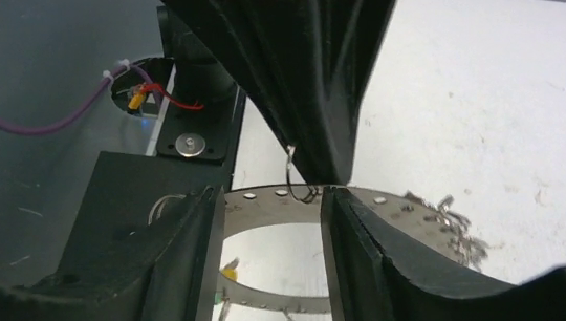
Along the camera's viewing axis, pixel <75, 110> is 48.2 cm out.
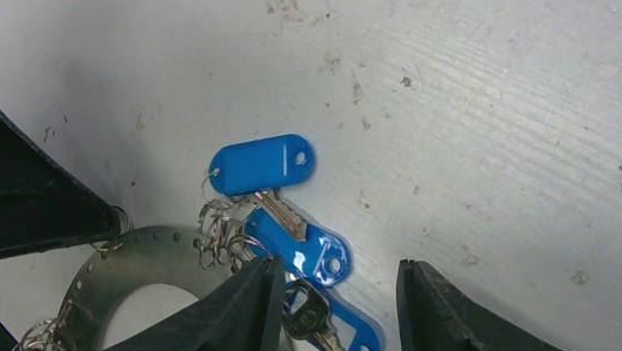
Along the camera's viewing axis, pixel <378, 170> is 19.9 cm out.
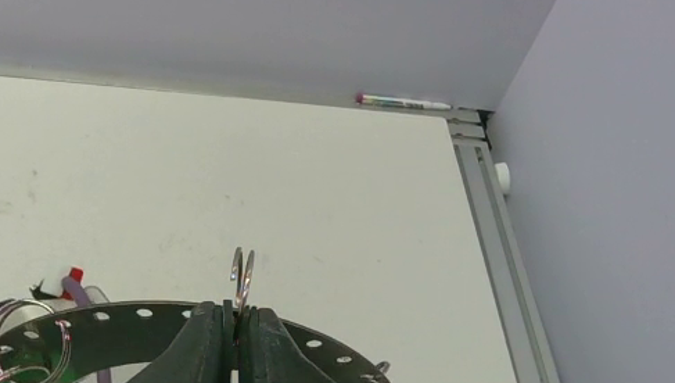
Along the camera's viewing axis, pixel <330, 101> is 82.4 cm out.
